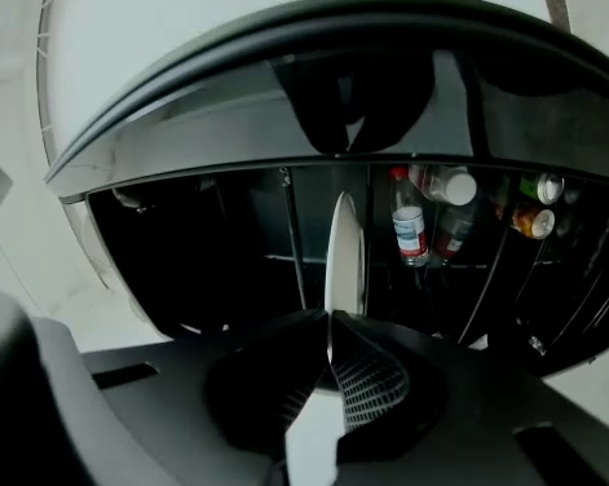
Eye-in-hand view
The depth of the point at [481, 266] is 37 cm.
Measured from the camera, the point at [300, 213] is 47 cm away.
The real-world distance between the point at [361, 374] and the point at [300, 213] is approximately 41 cm.
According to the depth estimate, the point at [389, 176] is 34 cm from the camera.
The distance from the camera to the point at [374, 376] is 7 cm.
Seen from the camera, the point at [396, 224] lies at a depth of 36 cm.
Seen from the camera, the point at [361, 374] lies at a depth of 8 cm.
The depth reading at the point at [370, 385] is 7 cm.
